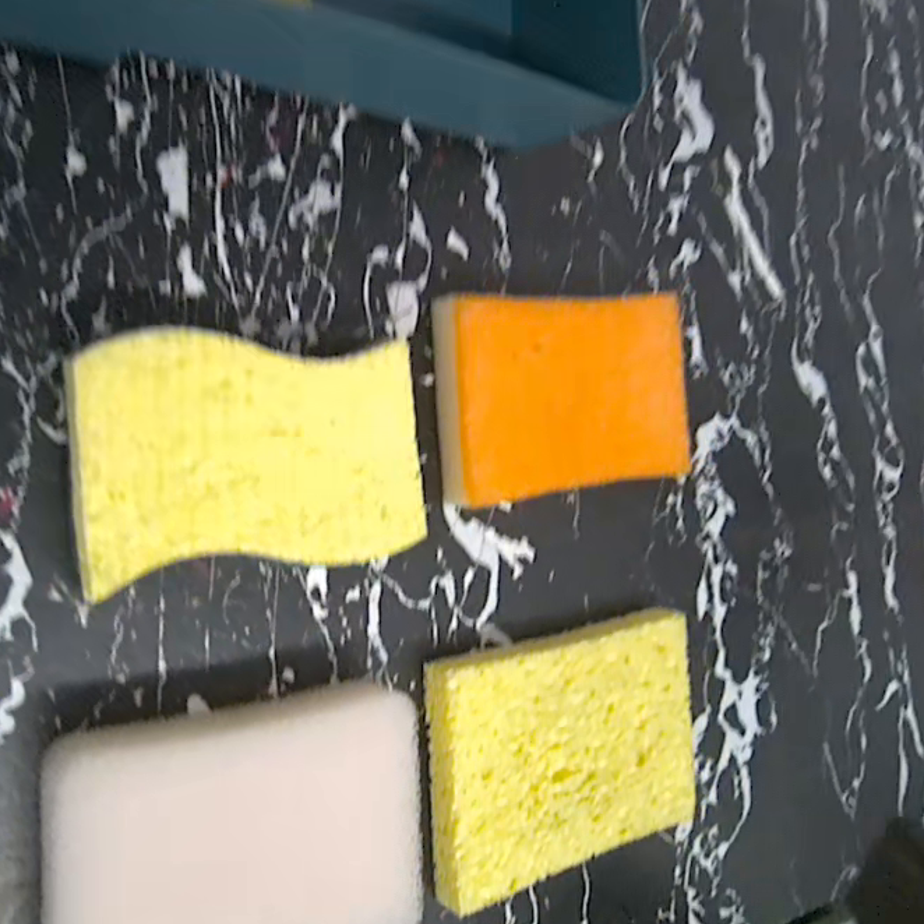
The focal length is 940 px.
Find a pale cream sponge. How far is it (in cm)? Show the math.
Location: (229, 832)
Edge pixels: (43, 906), (420, 837)
Apparent span = √((420 − 43)² + (906 − 837)²) = 383 px
Actual span ≈ 11.1 cm
Depth = focal length × actual span ÷ apparent span = 940 × 11.1 ÷ 383 = 27.2 cm
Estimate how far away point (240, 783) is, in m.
0.270
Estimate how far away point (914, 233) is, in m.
0.533
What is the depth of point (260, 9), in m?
0.248
